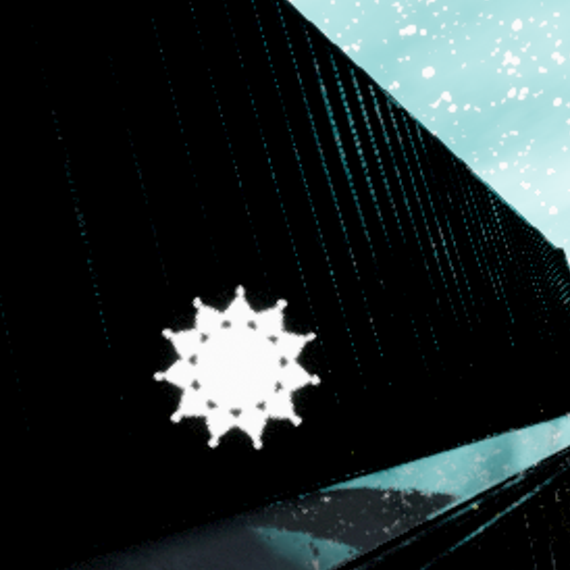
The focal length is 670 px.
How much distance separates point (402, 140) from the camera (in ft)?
15.8

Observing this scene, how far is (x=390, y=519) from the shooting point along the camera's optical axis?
2145 millimetres

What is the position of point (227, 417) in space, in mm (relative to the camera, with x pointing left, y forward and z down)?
(60, 679, 140)

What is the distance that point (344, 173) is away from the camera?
3.48 m

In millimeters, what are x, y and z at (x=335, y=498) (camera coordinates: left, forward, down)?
(-163, 2068, 695)

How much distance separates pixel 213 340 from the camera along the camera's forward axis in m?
0.70

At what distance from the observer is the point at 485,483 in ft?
9.97

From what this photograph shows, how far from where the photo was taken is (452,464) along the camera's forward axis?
302cm

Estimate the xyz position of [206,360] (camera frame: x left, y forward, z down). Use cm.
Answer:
(8, 70, 8)

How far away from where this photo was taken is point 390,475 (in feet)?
8.16

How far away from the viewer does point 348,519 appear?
1.99 meters

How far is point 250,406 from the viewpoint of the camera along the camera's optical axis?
2.24 feet
